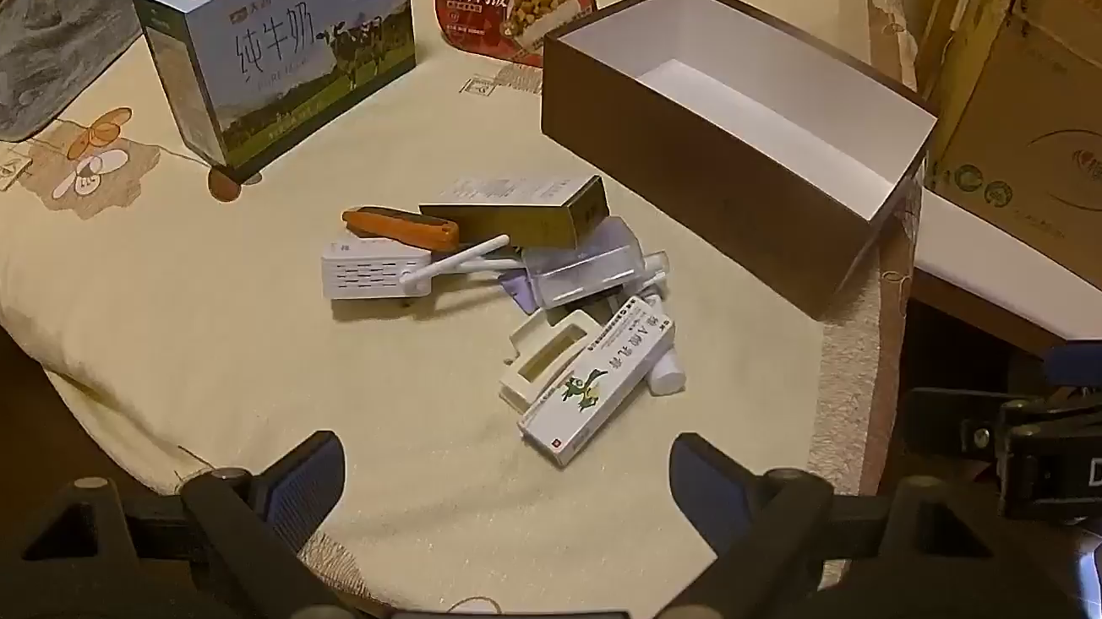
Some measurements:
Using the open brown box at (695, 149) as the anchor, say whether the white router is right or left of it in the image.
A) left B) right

A

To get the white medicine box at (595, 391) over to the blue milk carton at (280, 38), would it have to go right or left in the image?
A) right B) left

B

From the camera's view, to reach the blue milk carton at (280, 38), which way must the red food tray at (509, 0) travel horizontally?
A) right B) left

B

